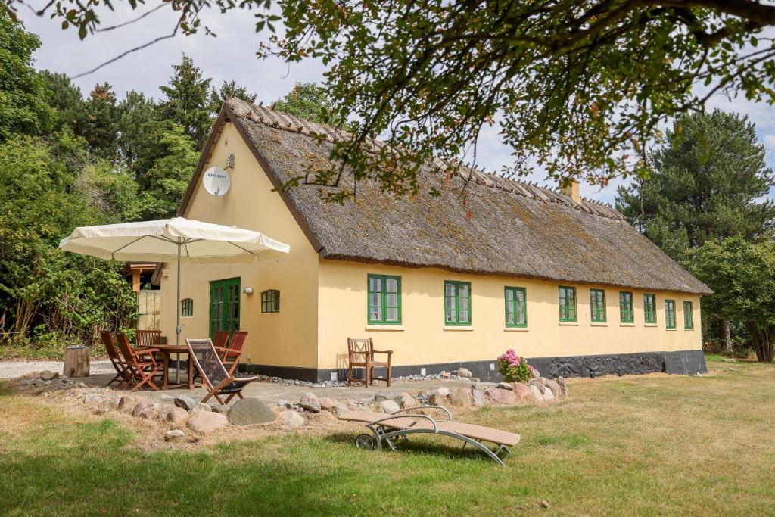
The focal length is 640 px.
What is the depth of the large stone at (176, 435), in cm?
631.2
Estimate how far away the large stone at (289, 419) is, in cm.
719.9
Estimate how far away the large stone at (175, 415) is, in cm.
687.1
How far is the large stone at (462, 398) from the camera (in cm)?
914.8
